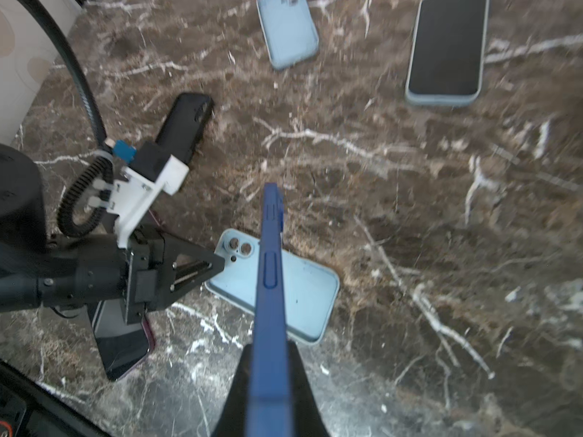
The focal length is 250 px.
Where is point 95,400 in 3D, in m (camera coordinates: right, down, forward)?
(-0.244, 0.211, 0.284)

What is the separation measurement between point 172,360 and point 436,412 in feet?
0.884

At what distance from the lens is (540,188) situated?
25.4 cm

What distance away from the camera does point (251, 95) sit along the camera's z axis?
0.361m

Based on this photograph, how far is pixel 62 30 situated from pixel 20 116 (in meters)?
0.235

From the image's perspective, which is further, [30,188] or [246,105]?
[246,105]

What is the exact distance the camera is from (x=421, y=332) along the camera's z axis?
0.788ft

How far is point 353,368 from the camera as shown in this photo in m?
0.242

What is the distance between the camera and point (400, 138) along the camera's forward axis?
296mm

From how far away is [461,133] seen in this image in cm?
28.3

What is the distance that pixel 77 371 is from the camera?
0.978 ft

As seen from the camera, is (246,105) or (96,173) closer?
(96,173)

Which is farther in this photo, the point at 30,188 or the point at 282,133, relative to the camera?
the point at 282,133

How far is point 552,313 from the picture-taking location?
22.7 centimetres

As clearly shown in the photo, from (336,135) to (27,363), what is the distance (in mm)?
521

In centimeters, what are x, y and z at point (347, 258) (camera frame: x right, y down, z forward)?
(5.9, 4.0, 27.1)

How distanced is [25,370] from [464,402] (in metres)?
0.531

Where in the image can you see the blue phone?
(270, 264)
